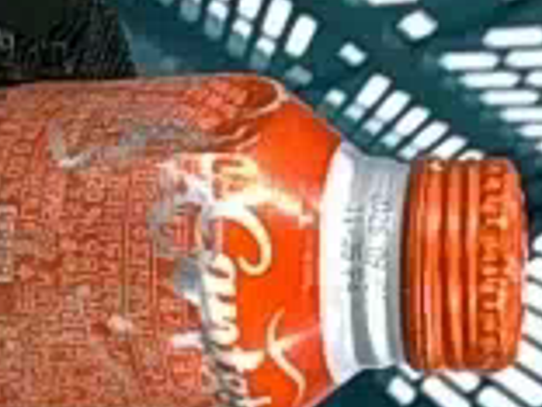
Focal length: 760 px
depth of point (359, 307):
132 mm
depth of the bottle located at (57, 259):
130 mm
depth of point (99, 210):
129 mm
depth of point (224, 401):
127 mm
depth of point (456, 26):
285 mm
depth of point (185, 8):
370 mm
